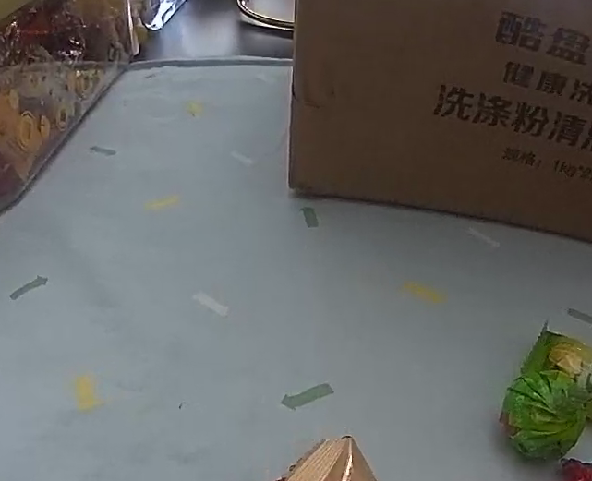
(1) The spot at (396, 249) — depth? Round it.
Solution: 9 inches
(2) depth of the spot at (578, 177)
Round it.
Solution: 8 inches
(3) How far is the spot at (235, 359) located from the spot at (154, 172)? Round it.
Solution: 5 inches
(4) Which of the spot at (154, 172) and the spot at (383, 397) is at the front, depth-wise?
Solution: the spot at (383, 397)
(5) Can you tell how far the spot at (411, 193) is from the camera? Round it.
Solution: 9 inches
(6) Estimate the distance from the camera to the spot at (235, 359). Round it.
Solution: 7 inches
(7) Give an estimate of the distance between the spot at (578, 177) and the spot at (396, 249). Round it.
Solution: 3 inches
